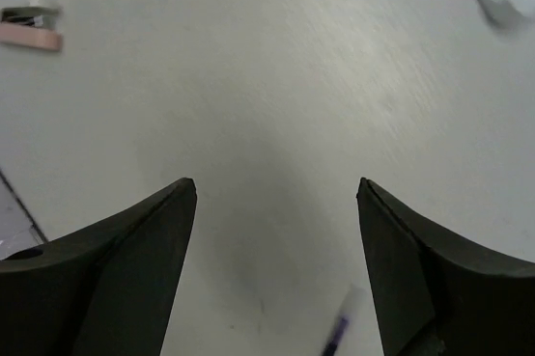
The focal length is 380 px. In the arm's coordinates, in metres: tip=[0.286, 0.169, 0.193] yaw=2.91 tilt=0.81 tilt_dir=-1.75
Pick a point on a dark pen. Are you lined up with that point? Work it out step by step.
Dark pen: pixel (332, 344)
Spot straight below the gripper: (295, 147)
Error right in the picture ≈ 0.037 m
Error up in the picture ≈ -0.186 m
Picture right, in the arm's axes = (cos(yaw), sin(yaw)) = (cos(2.91), sin(2.91)) = (-0.973, 0.230)
Picture up, in the arm's axes = (-sin(yaw), cos(yaw)) = (-0.230, -0.973)
Move = error right × picture right + error up × picture up = 0.037 × (-0.973, 0.230) + (-0.186) × (-0.230, -0.973) = (0.007, 0.189) m
Target = tip + move = (0.286, 0.169) + (0.007, 0.189) = (0.293, 0.358) m
Distance to move = √(0.007² + 0.189²) = 0.189 m
Lined up (within 0.02 m)? 0.189 ≥ 0.02, so no
